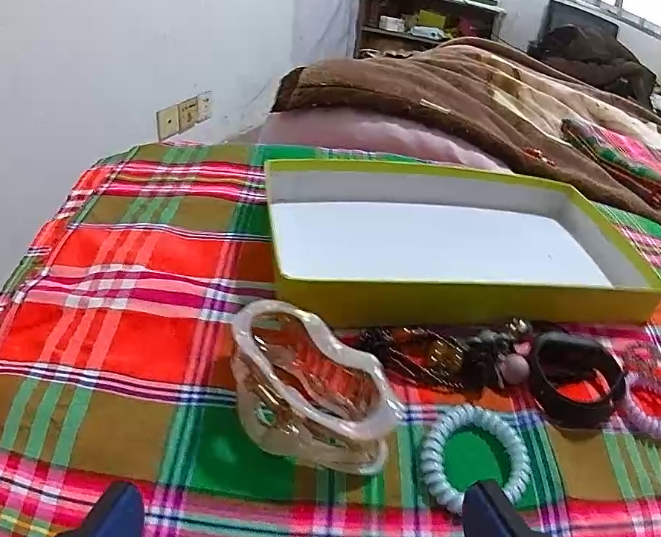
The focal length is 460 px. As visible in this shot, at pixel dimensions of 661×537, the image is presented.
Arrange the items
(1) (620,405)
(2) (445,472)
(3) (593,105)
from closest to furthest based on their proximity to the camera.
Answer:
(2) (445,472)
(1) (620,405)
(3) (593,105)

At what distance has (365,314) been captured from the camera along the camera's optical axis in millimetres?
239

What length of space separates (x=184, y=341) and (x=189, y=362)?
15mm

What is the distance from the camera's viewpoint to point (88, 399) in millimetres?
188

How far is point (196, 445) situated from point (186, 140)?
50.37 inches

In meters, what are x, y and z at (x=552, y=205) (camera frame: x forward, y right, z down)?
(0.392, 0.206, -0.066)

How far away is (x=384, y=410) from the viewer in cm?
16.4

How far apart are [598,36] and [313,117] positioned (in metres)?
2.175

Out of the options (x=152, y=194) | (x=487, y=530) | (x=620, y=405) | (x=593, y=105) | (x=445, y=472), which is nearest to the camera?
(x=487, y=530)

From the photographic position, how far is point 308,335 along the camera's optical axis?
0.202 meters

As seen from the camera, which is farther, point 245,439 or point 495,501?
point 245,439

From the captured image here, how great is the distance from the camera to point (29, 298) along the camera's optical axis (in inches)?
9.15

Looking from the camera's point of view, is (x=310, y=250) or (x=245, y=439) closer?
(x=245, y=439)

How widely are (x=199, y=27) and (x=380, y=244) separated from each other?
1196 millimetres

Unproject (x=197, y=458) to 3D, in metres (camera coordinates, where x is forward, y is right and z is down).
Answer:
(0.174, -0.056, 0.078)

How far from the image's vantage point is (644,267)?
0.296 meters

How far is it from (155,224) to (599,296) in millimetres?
302

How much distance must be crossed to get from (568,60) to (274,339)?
2.395m

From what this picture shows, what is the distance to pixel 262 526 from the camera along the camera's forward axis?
0.153 metres

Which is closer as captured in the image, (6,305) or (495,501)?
(495,501)

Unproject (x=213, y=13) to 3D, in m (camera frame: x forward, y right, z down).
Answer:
(1.216, -0.332, -0.797)

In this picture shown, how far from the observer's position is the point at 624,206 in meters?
0.543

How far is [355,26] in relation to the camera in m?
2.210
